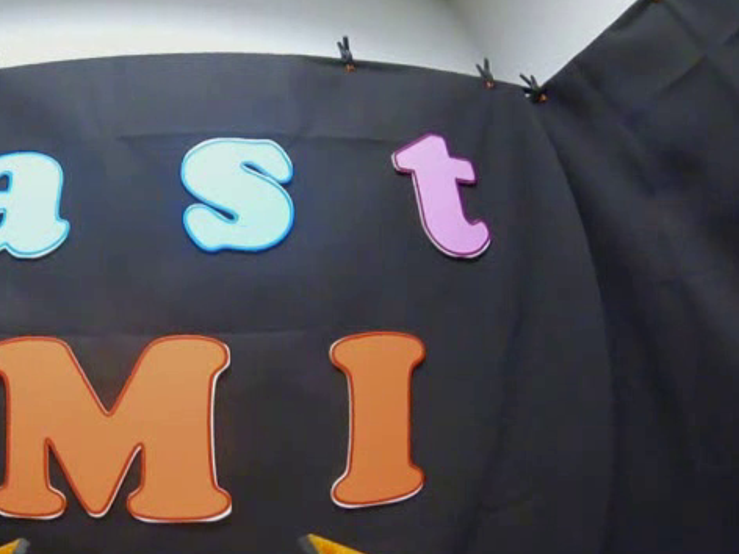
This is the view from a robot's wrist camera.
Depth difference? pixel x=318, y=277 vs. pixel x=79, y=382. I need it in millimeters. 190 mm
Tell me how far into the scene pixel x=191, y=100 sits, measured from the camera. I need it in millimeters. 882 mm
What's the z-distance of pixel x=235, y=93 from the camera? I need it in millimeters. 921 mm
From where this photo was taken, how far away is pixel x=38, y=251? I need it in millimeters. 675 mm
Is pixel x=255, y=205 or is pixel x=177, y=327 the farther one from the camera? Pixel x=255, y=205
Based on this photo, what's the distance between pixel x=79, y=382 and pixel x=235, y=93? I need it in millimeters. 680 mm
